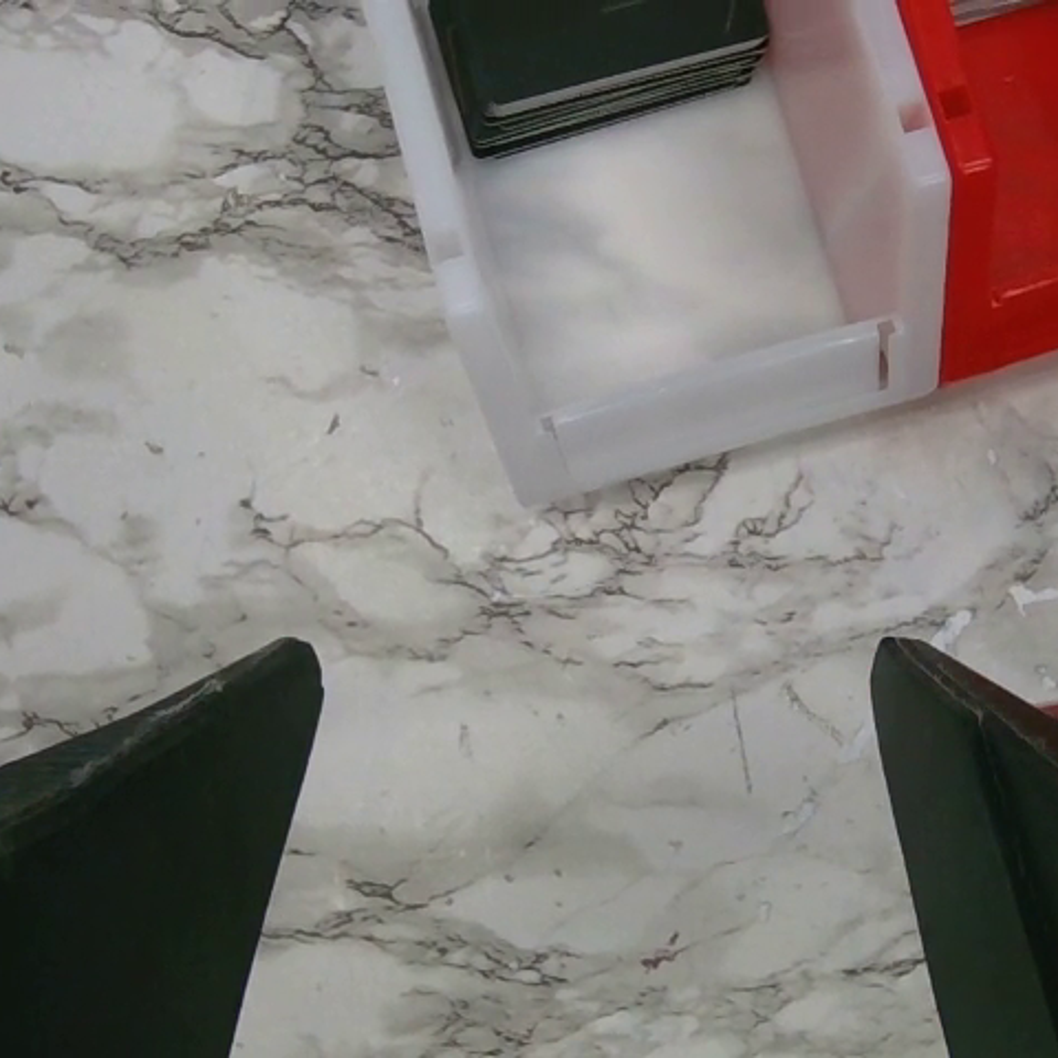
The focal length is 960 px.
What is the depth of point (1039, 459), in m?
0.294
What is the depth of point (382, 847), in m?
0.286
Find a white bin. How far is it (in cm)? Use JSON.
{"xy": [693, 258], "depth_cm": 29.3}
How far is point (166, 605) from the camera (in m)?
0.289
